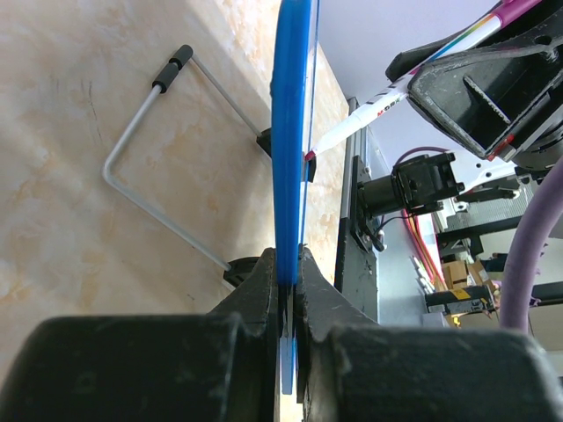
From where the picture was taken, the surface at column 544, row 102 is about twenty-one centimetres away.
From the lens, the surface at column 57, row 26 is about nineteen centimetres away.
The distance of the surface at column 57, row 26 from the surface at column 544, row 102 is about twenty-eight centimetres.
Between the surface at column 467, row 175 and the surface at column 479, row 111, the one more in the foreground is the surface at column 479, row 111.
